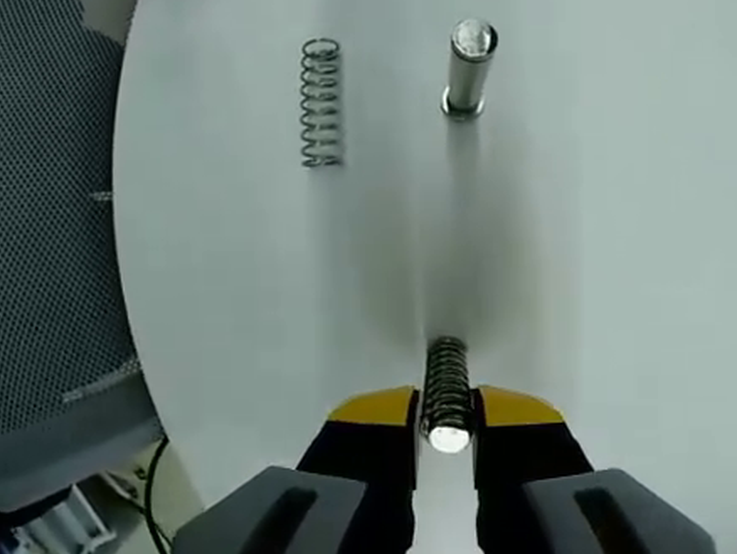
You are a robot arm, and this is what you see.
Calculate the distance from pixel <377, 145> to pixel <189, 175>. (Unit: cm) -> ~9.3 centimeters.
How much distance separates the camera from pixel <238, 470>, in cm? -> ~18.2 centimeters.
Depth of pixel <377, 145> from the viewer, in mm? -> ~131 millimeters.
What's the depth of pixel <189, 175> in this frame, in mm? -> ~151 millimeters.
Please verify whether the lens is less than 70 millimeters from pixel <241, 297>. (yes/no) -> No.
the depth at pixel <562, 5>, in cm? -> ~10.3 centimeters.
